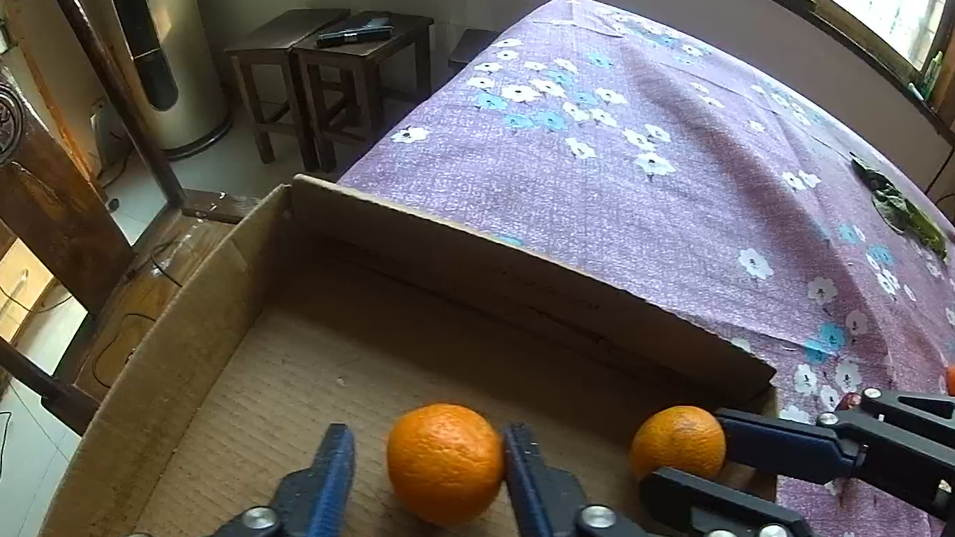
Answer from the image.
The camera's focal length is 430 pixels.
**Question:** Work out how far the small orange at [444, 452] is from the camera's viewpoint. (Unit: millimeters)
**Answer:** Approximately 106mm.

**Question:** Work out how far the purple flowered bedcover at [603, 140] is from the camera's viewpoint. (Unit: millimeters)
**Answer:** Approximately 248mm.

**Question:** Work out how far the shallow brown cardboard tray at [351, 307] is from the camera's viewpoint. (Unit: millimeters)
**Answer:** Approximately 165mm.

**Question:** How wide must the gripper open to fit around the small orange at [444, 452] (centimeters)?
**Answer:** Close to 3.1cm.

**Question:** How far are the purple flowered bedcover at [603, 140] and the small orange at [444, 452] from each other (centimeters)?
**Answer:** Best guess: 23.6cm.

